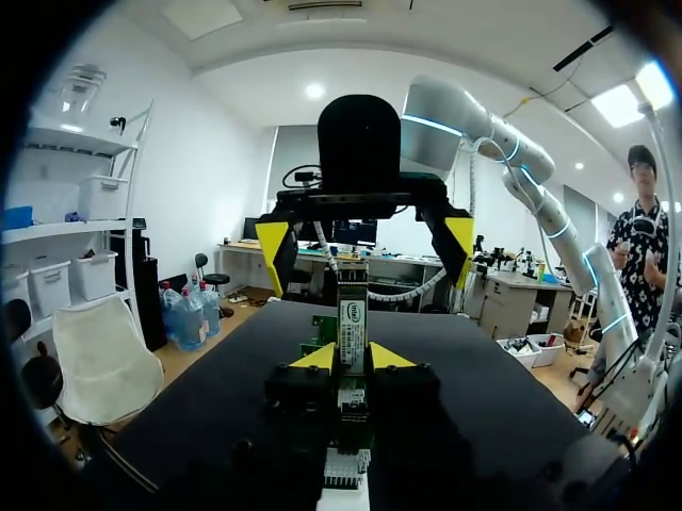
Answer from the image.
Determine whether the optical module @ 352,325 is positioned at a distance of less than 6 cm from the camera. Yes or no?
no
